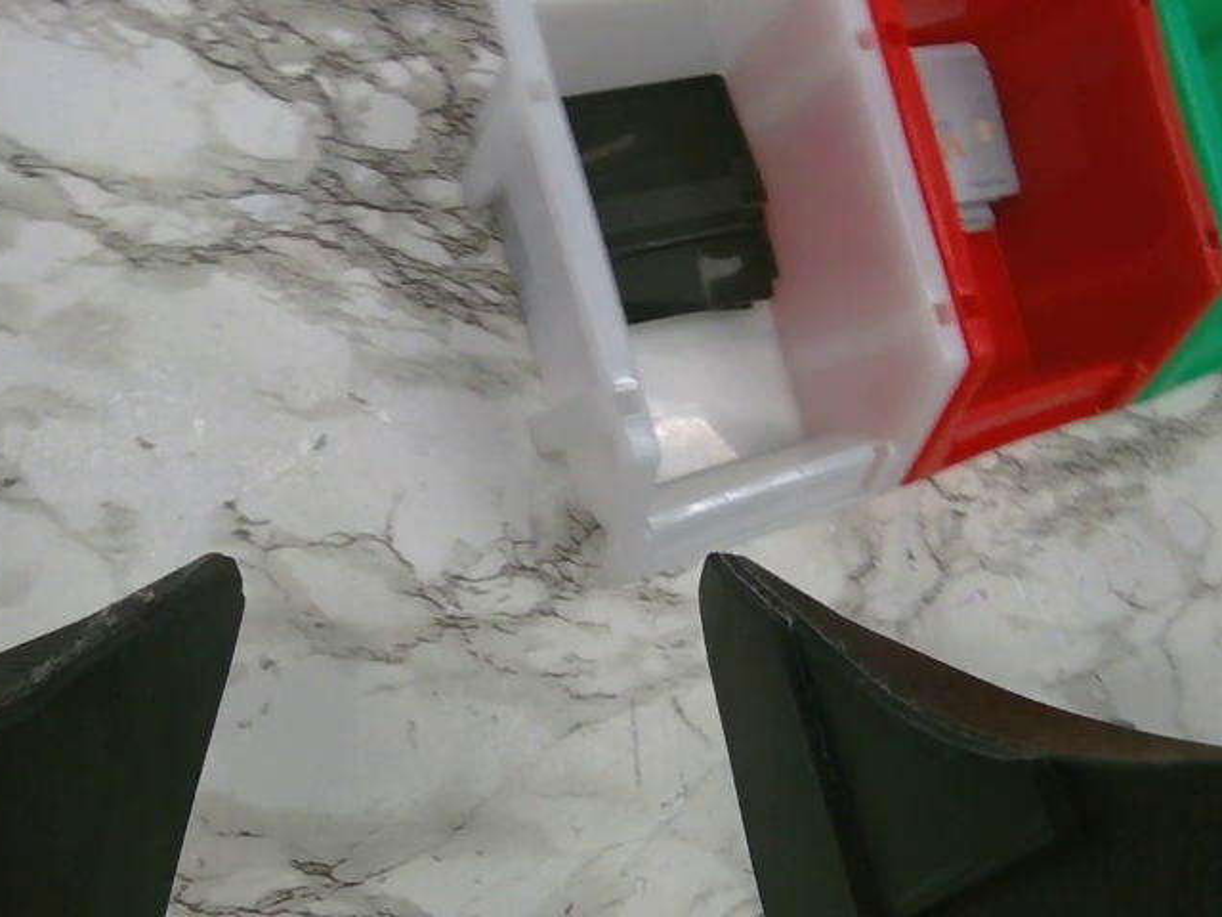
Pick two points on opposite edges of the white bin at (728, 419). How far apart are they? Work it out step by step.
Actual span ~ 13.1 cm
Opposite edges: (521, 301), (919, 193)
Span in pixels = sqrt((919 - 521)**2 + (301 - 193)**2) = 412 px
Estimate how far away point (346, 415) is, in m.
0.283
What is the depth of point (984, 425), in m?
0.303
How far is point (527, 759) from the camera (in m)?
0.292
